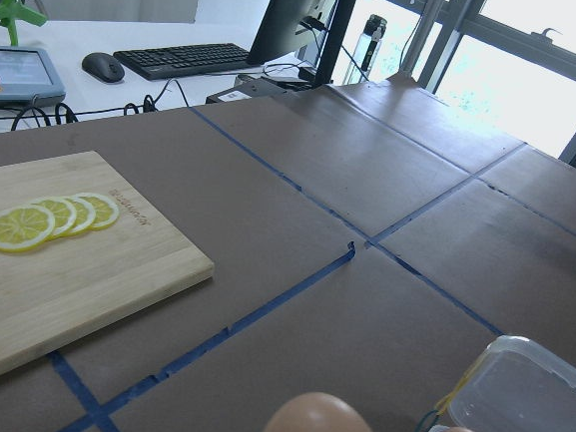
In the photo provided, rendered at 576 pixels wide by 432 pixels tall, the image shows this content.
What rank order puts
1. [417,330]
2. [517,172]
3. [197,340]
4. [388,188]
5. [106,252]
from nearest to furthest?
[197,340] → [106,252] → [417,330] → [388,188] → [517,172]

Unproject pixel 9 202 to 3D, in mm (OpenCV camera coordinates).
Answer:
(-277, -14, 459)

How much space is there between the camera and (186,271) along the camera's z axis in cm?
45.3

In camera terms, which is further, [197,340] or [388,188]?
[388,188]

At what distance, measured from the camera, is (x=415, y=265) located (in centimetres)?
60.9

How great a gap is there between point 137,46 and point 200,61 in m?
0.17

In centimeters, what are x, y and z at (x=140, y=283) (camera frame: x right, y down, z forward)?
(-13.5, 6.2, 42.4)

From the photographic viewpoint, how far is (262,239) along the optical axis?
1.836 feet

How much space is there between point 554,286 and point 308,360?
436 millimetres

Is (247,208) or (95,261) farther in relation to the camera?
(247,208)

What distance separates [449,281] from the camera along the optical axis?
1.985ft

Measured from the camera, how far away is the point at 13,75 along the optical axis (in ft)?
2.90

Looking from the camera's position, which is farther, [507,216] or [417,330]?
[507,216]

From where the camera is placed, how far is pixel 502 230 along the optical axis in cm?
76.6

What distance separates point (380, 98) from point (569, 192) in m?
0.48

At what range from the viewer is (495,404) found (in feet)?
1.21

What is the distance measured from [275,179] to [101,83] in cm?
54.5

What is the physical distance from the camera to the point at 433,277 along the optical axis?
1.970ft

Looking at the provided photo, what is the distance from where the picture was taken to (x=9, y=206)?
0.46 metres

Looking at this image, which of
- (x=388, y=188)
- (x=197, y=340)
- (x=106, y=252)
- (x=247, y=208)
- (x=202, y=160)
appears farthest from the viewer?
(x=388, y=188)

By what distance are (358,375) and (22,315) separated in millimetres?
293

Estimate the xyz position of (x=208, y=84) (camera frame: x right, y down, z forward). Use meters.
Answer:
(-0.200, -0.331, 1.162)

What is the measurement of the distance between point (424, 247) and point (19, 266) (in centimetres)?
49.4
